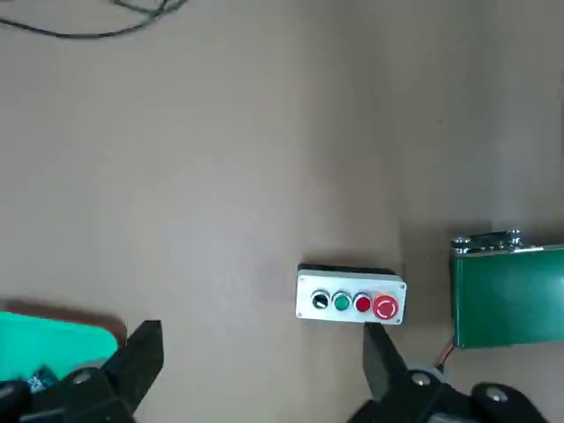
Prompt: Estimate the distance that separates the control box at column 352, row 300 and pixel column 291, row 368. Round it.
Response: 8 inches.

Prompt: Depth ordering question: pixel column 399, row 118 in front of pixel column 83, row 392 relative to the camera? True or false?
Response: False.

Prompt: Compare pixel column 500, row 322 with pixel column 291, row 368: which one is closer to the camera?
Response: Pixel column 500, row 322.

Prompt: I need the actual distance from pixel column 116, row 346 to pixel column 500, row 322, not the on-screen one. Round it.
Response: 25 inches.

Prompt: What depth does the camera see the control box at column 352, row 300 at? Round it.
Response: 21 inches.

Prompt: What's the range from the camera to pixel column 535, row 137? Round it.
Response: 22 inches.

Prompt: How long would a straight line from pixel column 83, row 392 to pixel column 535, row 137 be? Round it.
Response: 27 inches.

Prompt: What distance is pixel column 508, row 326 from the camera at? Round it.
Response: 21 inches.

